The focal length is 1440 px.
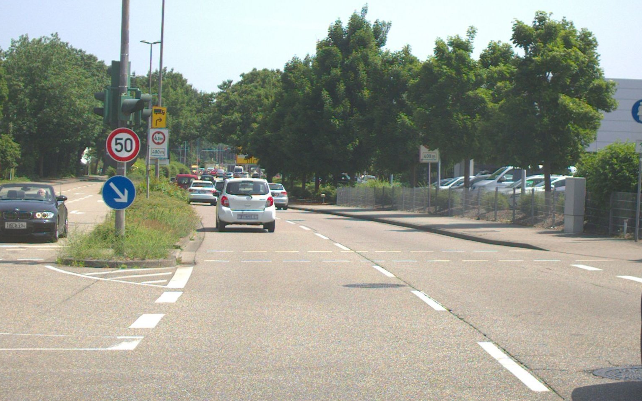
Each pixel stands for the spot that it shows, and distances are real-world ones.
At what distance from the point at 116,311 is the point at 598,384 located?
6895 mm

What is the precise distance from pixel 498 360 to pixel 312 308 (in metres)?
4.78

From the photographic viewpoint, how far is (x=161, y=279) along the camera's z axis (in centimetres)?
2075

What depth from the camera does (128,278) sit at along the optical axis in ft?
68.1

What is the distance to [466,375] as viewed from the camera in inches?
426

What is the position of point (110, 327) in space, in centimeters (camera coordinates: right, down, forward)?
(-208, 124, 1417)

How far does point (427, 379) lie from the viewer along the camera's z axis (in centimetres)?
1062

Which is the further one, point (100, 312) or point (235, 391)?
point (100, 312)

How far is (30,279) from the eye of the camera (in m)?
20.4

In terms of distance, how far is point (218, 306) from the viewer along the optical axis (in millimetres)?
16554

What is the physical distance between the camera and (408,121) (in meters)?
67.8

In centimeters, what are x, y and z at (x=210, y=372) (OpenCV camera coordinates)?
(-85, 131, 1102)

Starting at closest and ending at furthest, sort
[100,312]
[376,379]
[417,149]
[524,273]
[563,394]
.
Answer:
[563,394] < [376,379] < [100,312] < [524,273] < [417,149]

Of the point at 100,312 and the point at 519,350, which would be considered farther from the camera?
the point at 100,312

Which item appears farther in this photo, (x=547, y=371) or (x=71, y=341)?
(x=71, y=341)

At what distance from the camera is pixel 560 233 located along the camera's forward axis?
36346 mm

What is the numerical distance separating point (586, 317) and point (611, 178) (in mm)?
21318

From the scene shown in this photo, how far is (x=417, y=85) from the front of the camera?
6811cm

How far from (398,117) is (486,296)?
51.0 meters

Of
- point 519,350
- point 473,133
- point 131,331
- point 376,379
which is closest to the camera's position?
point 376,379

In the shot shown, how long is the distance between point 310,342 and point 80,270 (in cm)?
1004

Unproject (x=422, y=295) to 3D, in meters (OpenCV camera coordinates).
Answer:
(1.27, 1.18, 17.97)

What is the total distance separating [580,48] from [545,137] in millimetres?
3057
